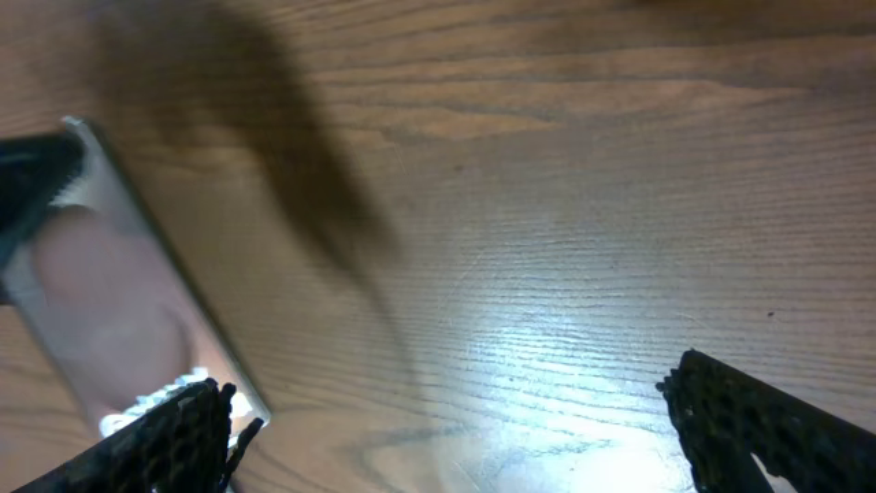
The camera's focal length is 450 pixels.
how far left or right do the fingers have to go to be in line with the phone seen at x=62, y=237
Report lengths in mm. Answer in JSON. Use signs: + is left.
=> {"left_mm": 174}
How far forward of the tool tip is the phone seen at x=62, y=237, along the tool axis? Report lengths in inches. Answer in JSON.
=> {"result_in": 4.5}
